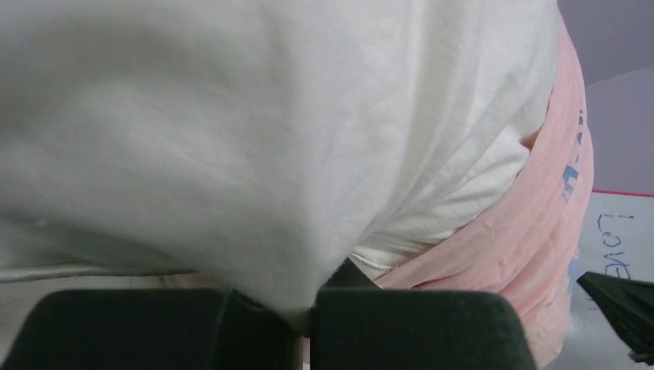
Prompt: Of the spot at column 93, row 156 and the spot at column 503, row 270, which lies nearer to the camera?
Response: The spot at column 93, row 156.

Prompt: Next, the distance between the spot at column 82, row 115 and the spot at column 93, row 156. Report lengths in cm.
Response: Roughly 1.0 centimeters.

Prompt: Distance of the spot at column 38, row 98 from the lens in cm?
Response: Roughly 7.7 centimeters.

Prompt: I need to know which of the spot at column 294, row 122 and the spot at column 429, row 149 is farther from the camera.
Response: The spot at column 429, row 149.

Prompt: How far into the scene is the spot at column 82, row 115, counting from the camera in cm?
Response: Roughly 7.8 centimeters.

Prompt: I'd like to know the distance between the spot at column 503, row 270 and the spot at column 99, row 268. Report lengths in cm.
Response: Roughly 17.5 centimeters.

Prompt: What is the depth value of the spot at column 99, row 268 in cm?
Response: Roughly 9.4 centimeters.

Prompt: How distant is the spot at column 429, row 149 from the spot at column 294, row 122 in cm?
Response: Roughly 4.9 centimeters.

